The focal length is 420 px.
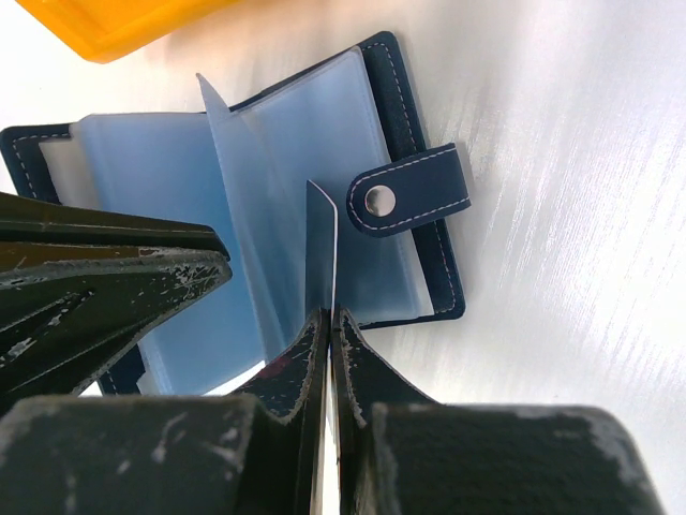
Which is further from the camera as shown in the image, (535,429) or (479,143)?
(479,143)

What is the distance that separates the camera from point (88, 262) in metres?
0.093

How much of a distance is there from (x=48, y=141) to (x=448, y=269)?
0.136 meters

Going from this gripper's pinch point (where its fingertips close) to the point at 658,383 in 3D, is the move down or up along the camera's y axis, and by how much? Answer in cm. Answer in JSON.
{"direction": "down", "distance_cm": 2.0}

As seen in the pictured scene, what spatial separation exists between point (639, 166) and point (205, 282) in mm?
133

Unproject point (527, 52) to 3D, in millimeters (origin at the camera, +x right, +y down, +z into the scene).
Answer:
(58, -65, 130)

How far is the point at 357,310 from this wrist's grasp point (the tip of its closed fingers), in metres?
0.013

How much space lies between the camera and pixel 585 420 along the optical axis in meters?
0.033

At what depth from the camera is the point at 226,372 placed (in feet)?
0.500

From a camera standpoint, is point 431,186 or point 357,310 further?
point 357,310

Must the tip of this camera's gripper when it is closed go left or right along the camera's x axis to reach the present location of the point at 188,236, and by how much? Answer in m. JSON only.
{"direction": "left", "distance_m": 0.039}

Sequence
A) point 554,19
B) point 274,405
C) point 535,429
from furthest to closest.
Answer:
point 554,19, point 274,405, point 535,429

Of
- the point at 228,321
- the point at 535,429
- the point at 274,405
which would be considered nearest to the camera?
the point at 535,429

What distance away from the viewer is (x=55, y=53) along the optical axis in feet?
0.700

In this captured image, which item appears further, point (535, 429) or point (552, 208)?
point (552, 208)

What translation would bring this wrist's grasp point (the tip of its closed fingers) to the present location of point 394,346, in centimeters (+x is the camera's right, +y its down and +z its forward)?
(2.5, 1.5, 2.4)

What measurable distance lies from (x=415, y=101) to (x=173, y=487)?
143 mm

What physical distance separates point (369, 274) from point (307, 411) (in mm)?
89

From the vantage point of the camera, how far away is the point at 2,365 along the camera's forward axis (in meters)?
0.096

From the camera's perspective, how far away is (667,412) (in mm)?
138

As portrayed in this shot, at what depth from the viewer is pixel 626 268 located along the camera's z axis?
0.435 ft

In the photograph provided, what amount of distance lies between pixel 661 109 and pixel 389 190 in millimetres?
81

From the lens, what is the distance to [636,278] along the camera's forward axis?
13.2 cm

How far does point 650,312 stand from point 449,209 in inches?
2.84

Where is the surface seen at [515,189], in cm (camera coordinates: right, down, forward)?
(5.8, -2.4, 14.1)

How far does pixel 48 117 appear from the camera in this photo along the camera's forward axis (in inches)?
8.91

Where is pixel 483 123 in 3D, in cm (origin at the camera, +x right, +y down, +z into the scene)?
(4.7, -4.6, 14.0)
